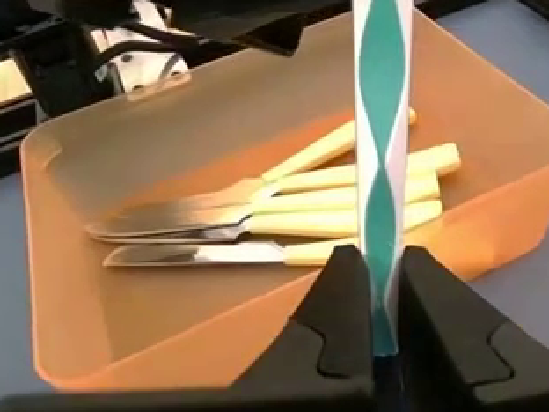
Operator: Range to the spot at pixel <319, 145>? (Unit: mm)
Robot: Roughly 358 millimetres.
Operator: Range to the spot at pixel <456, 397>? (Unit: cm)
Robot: Roughly 6.3 centimetres.
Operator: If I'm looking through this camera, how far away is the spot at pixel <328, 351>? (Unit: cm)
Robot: Roughly 6.8 centimetres.
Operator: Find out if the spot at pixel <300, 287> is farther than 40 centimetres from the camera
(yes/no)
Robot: No.
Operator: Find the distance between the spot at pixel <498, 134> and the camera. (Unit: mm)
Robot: Estimated at 300 millimetres.
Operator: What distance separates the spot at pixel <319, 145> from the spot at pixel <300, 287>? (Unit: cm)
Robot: Approximately 14.5 centimetres.
